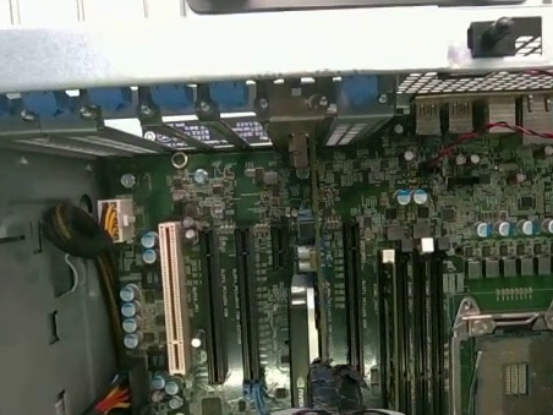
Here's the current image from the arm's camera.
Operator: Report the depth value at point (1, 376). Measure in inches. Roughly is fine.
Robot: The estimated depth of point (1, 376) from the camera is 7 in.
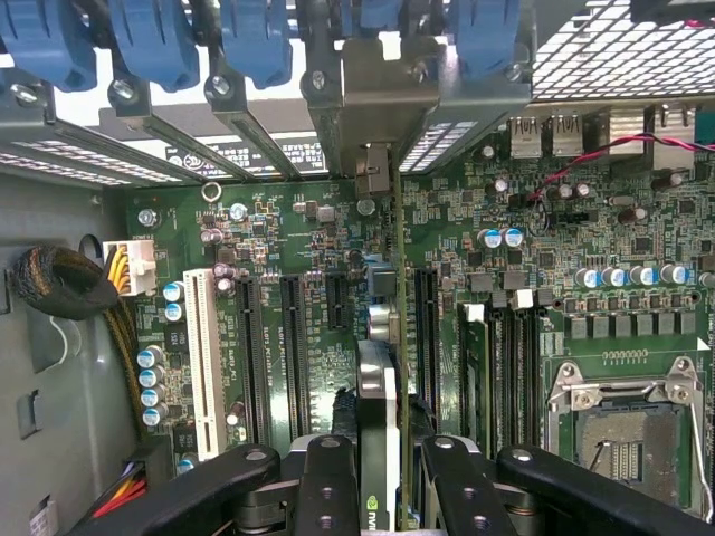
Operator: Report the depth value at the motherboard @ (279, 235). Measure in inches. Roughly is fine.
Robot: The estimated depth of the motherboard @ (279, 235) from the camera is 8 in.
